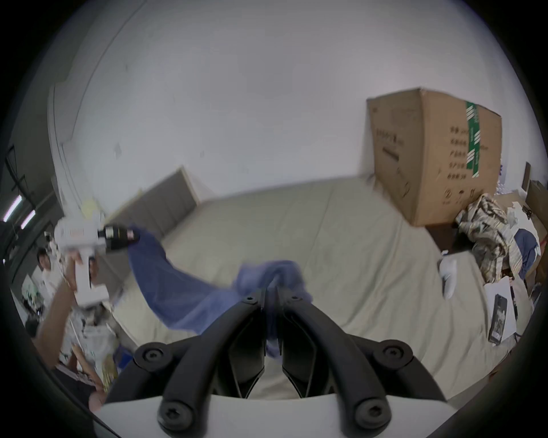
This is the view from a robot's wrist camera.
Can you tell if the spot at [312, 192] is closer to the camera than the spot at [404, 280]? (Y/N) N
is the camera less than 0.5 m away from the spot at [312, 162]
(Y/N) N
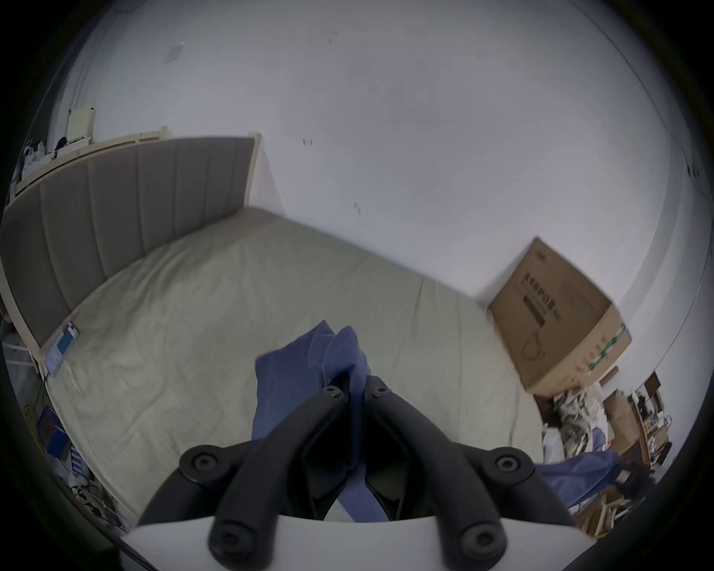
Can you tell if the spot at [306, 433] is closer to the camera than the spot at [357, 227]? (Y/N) Y
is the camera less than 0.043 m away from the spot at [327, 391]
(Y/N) N
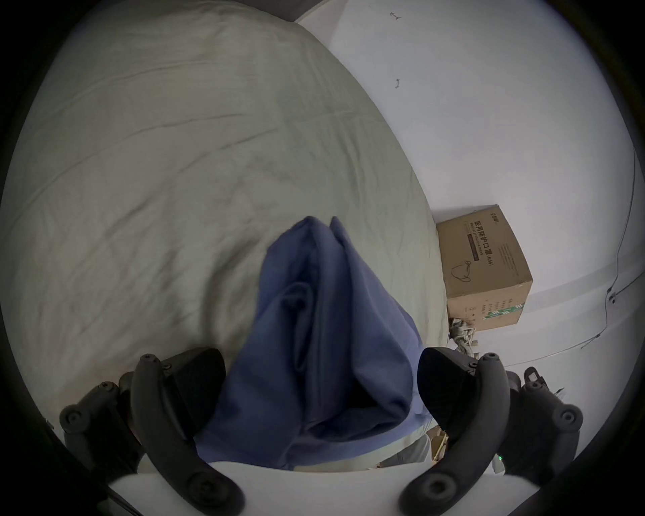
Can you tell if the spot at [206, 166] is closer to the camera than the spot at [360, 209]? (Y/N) Y
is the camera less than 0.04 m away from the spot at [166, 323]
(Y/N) N
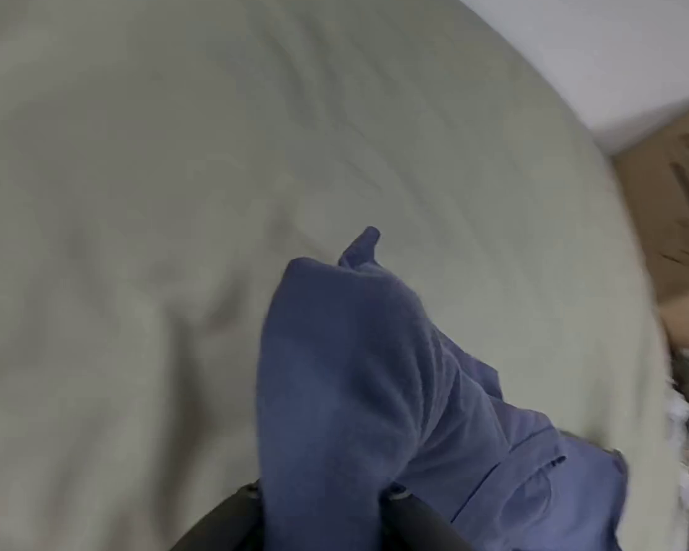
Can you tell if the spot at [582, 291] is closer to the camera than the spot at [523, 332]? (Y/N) N
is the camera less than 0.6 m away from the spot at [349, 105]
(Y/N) Y
